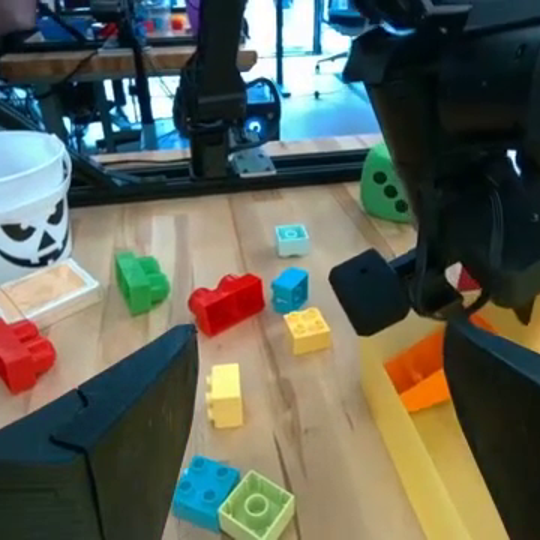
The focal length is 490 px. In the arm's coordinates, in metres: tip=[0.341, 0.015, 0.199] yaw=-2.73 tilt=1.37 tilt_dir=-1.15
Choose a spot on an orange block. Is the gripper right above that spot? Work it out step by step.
Orange block: pixel (422, 368)
Spot straight below the gripper: below the picture
Error right in the picture ≈ 0.077 m
Error up in the picture ≈ 0.180 m
Picture right, in the arm's axes = (cos(yaw), sin(yaw)) = (cos(-2.73), sin(-2.73)) = (-0.916, -0.400)
Picture up, in the arm's axes = (-sin(yaw), cos(yaw)) = (0.400, -0.916)
Move = error right · picture right + error up · picture up = 0.077 · (-0.916, -0.400) + 0.180 · (0.400, -0.916) = (0.001, -0.196) m
New position = tip + move = (0.341, 0.015) + (0.001, -0.196) = (0.342, -0.181) m
Distance to move = √(0.001² + (-0.196)²) = 0.196 m
Lined up (within 0.02 m)? 0.196 ≥ 0.02, so no
